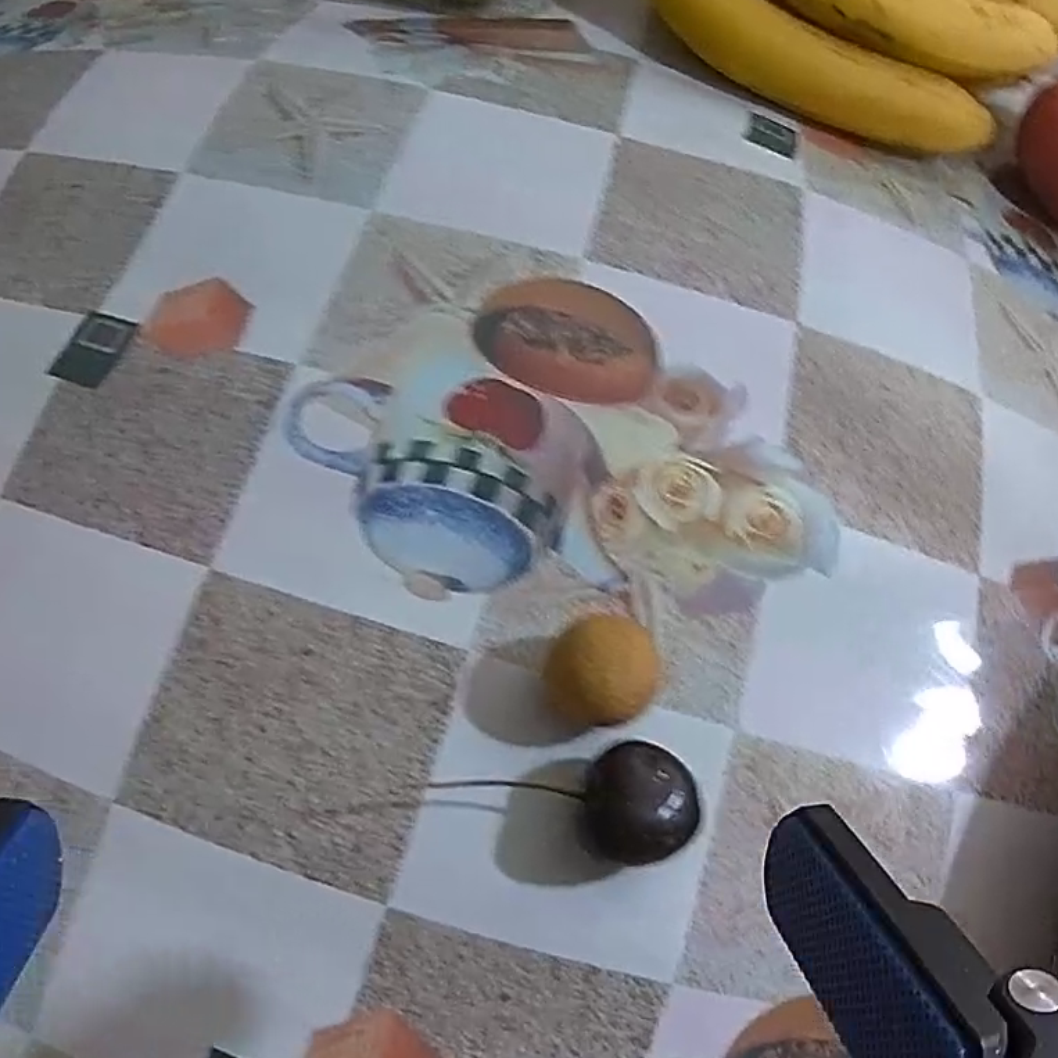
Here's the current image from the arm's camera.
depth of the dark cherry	16.2 cm
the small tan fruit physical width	2.6 cm
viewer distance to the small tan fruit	17.1 cm
